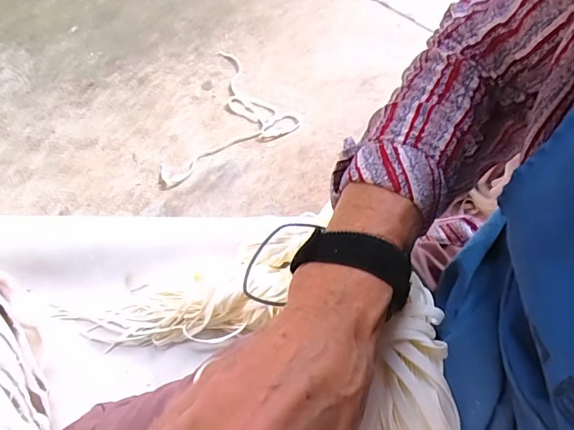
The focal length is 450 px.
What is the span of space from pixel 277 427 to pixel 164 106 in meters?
0.975

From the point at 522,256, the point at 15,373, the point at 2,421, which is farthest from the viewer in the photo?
the point at 15,373

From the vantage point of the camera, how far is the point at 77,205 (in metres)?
0.839

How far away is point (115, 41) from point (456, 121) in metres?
1.232

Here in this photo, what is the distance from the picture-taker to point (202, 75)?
1132 mm

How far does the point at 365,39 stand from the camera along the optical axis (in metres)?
1.361

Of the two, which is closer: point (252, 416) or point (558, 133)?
point (252, 416)

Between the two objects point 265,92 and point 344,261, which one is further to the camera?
point 265,92

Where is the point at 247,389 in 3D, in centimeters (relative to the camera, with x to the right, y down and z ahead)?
(-1.7, 7.7, 19.5)

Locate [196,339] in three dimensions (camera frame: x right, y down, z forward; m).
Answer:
(-0.133, 0.183, 0.652)

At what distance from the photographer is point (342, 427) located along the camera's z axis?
0.204 m

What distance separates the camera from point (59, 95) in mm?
1070

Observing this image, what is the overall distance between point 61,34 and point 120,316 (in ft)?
3.186

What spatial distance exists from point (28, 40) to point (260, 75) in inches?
25.46

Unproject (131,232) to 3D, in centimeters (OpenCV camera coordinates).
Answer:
(-25.7, 3.0, 73.8)

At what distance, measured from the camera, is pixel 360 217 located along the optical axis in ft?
0.809

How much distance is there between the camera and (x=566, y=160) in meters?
0.207

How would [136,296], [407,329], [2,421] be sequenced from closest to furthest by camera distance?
[407,329] → [2,421] → [136,296]

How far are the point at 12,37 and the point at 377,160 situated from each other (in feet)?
4.384

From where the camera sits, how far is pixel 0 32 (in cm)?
125.2

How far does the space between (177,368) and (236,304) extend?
122 millimetres

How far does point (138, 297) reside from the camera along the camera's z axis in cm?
68.8

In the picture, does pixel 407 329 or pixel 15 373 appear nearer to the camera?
pixel 407 329
